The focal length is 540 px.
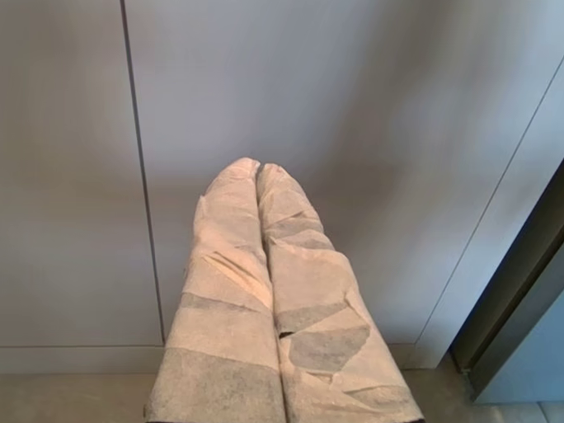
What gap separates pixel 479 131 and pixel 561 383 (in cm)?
59.6

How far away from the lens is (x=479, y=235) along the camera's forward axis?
2.732ft

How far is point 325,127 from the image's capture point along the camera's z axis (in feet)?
2.121

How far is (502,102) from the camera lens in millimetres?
657

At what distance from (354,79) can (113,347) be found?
0.649 meters

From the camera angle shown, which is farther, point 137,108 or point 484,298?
point 484,298

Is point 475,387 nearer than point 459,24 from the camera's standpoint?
No

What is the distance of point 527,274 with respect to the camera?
2.876 feet

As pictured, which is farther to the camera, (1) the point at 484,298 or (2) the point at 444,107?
(1) the point at 484,298

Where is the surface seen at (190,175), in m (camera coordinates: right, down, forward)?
(-0.119, -0.046, 0.670)

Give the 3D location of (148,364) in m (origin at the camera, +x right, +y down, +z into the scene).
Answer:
(-0.258, 0.291, 1.001)

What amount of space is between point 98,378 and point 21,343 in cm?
17.3

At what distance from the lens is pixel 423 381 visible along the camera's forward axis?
1101 mm

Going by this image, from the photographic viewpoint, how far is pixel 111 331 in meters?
0.908

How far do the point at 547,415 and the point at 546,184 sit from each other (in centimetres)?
53.6

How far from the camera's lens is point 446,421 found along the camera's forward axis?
1051mm

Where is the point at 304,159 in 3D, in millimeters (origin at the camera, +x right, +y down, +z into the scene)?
(23, -65, 679)

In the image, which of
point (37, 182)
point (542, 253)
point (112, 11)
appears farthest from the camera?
point (542, 253)

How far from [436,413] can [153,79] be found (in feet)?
2.722

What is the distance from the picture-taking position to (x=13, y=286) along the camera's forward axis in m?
0.781

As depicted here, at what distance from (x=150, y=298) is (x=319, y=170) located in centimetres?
36.1

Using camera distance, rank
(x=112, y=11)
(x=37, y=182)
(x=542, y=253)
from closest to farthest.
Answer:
(x=112, y=11), (x=37, y=182), (x=542, y=253)

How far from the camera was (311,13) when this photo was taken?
54.1 centimetres
